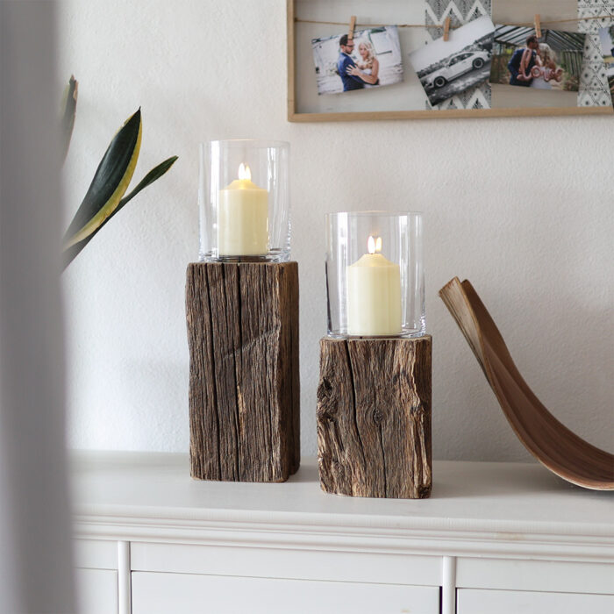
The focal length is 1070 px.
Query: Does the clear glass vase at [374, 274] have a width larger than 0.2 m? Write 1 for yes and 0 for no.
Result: 0
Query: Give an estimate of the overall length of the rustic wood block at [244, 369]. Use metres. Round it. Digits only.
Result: 0.3
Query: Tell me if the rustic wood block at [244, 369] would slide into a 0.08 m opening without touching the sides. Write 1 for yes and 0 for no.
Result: 0
